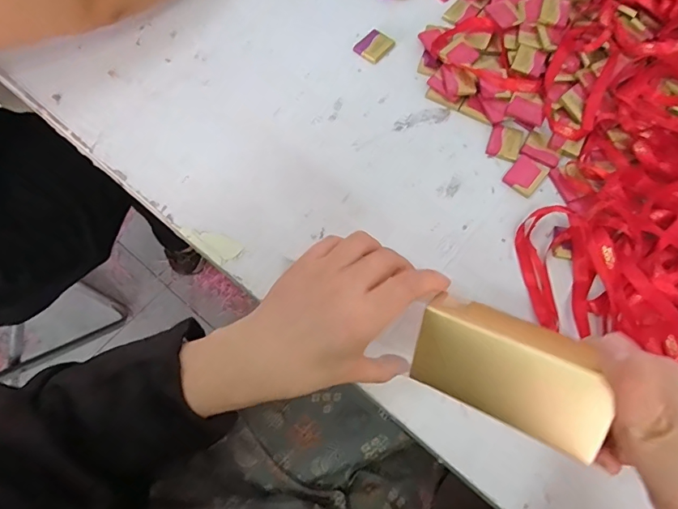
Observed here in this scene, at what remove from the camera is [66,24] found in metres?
0.433

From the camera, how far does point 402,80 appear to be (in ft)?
1.654

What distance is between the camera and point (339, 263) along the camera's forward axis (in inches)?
11.60

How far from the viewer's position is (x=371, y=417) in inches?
18.49

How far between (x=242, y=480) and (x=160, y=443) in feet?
0.485

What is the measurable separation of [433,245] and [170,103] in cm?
30.8

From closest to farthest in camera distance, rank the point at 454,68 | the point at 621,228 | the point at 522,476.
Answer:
the point at 522,476
the point at 621,228
the point at 454,68

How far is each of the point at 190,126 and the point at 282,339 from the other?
0.295 m

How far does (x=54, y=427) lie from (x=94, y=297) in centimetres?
102.9

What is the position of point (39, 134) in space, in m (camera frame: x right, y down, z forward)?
(-0.419, -0.167, 0.651)

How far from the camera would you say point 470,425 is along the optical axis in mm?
365

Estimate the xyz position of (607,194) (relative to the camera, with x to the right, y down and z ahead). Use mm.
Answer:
(251, -56, 421)

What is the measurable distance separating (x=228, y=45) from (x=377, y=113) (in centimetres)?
18.8

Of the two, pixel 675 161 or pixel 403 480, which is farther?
pixel 403 480

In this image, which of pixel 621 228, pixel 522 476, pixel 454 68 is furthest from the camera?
pixel 454 68

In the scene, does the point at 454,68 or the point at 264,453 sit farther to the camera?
the point at 454,68

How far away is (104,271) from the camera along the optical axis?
1220 mm

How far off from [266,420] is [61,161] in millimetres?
492

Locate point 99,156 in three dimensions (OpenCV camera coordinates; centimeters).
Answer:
(-23.5, -9.7, 45.6)

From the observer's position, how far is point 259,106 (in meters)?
0.485

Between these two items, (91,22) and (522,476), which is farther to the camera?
(91,22)

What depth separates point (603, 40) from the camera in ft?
1.584

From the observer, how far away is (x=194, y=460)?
449 mm
